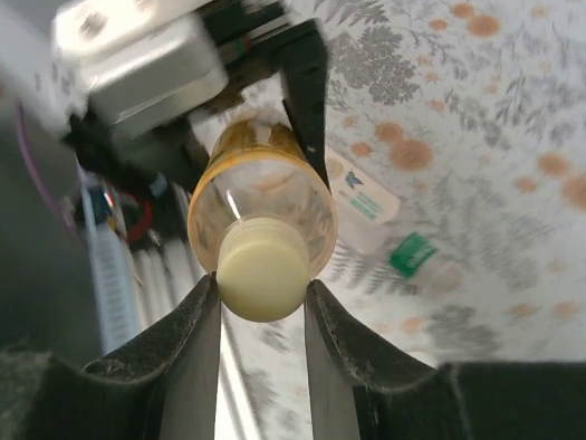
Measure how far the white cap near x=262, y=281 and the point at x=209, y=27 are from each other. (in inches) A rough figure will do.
Approximately 3 inches.

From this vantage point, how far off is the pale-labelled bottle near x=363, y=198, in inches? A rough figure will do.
16 inches from the camera.

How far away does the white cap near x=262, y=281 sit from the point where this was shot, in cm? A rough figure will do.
About 13 centimetres from the camera.

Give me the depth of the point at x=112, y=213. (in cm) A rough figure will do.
It's roughly 53 centimetres from the lens.

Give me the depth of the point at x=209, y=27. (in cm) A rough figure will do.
Estimated at 13 centimetres.

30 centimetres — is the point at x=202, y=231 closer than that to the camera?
yes

